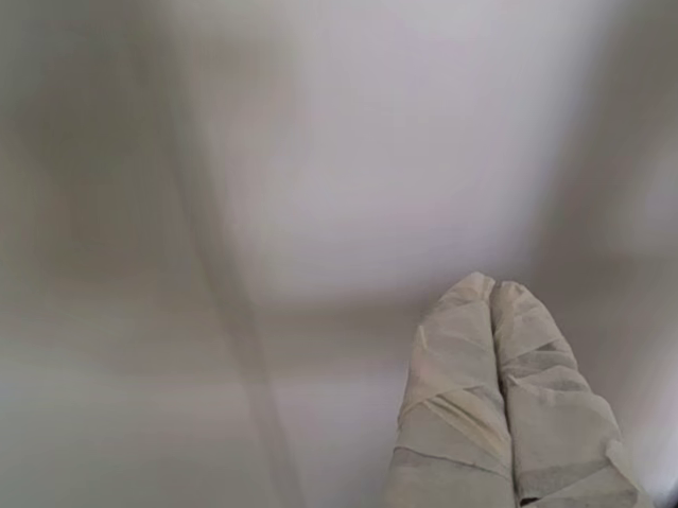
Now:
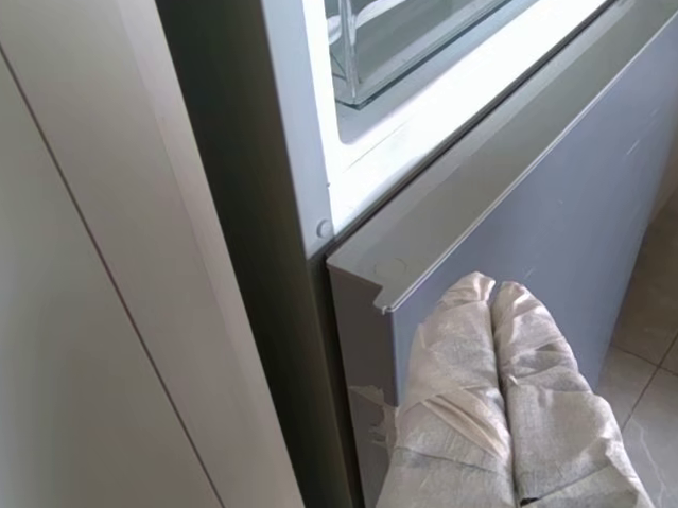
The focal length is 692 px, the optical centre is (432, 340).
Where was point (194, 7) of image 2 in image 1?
out of view
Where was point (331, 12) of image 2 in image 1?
out of view
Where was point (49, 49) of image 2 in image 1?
out of view
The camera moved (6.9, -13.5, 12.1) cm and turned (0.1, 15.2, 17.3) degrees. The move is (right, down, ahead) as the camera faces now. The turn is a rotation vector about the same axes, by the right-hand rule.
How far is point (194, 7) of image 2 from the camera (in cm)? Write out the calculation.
Match in image 1: out of view, so can't triangulate
Depth ≈ 29.7 cm
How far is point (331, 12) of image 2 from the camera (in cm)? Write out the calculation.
Match in image 1: out of view, so can't triangulate
Depth ≈ 34.5 cm
